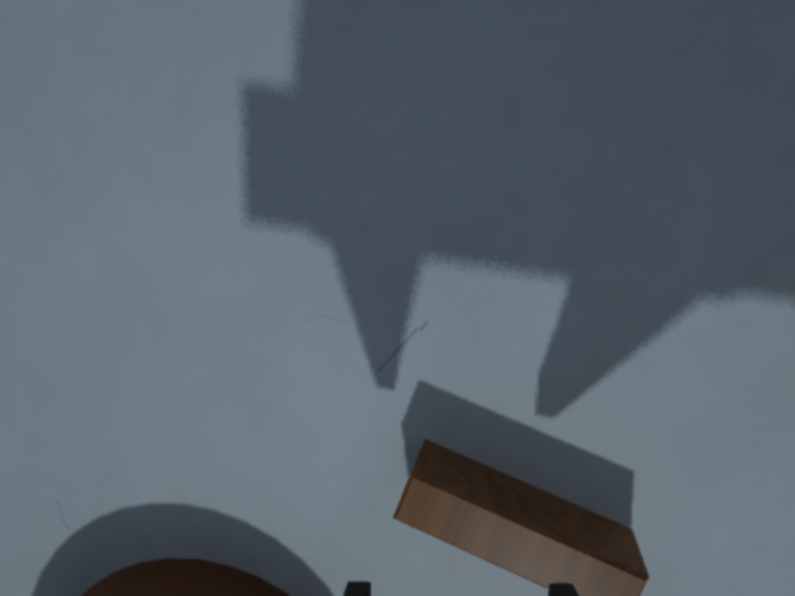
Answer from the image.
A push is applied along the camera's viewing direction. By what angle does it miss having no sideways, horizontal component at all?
14°
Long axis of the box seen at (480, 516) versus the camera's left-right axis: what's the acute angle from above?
21°
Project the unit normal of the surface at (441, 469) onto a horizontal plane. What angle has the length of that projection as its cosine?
0°
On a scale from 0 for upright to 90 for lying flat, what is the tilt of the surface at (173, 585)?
0°
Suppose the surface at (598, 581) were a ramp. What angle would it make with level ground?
0°
